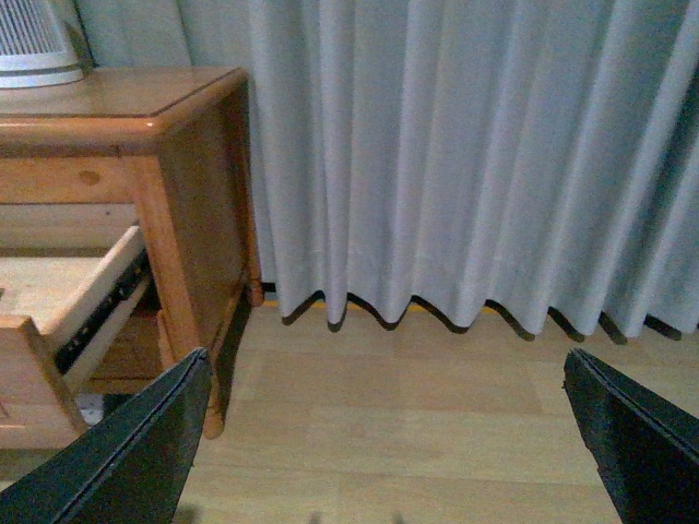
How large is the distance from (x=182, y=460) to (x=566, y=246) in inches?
34.83

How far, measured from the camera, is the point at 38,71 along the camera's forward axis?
0.625 m

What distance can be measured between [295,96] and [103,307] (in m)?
0.476

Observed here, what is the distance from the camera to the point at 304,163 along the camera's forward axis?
0.813m

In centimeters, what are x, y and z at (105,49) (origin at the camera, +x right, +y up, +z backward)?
(-42.9, 38.2, -75.5)

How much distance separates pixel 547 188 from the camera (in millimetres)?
781

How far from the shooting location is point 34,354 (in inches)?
12.82

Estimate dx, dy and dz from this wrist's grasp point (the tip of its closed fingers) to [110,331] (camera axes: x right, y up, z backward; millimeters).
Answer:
(-261, -45, -357)

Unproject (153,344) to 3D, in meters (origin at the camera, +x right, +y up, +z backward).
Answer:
(-0.269, -0.106, -0.594)

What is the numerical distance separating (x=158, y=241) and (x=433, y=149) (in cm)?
48.1

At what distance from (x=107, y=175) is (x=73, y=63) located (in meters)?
0.314

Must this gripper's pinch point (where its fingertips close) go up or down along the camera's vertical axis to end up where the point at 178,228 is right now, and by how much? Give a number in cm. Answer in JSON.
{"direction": "up", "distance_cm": 6.8}

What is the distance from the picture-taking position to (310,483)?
2.123 ft

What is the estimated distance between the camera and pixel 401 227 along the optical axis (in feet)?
2.650

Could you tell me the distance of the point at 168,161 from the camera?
481 mm

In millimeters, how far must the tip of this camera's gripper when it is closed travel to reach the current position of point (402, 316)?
913

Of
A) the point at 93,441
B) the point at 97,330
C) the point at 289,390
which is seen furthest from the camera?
the point at 289,390

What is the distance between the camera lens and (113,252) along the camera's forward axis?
47.1 centimetres

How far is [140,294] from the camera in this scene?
52.0 cm

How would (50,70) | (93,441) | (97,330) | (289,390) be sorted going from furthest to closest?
(289,390) > (50,70) > (97,330) > (93,441)

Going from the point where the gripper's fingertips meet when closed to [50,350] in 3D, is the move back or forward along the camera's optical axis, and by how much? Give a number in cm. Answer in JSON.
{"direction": "forward", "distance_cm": 24.7}

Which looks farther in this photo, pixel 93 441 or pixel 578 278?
pixel 578 278

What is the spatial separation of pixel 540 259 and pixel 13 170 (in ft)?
2.660

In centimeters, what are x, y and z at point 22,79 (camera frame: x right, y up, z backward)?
(-46.6, 26.8, -61.3)

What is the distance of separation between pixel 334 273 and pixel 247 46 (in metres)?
0.437

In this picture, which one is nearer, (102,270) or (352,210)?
(102,270)

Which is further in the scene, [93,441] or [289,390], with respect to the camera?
[289,390]
